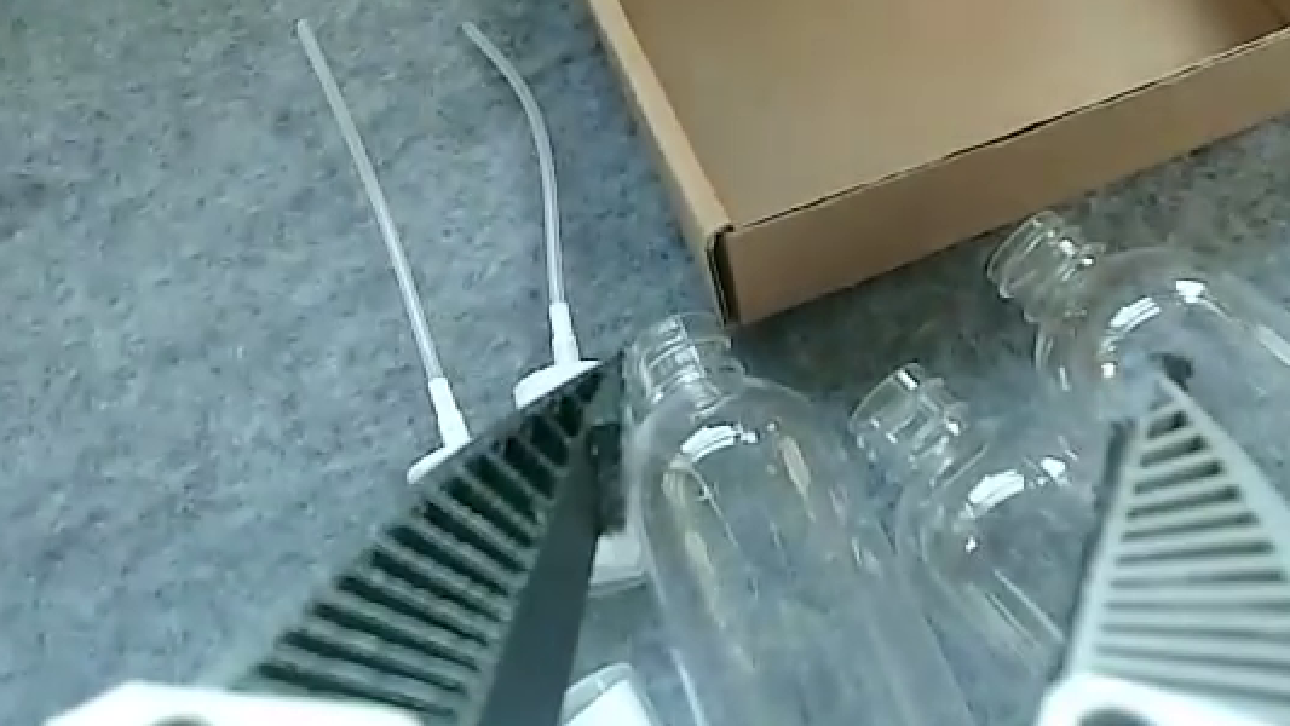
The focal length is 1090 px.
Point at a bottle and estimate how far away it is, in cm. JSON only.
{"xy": [831, 705], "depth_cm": 19.3}
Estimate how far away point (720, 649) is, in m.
0.200
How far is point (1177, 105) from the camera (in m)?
0.209
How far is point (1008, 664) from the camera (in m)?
0.193
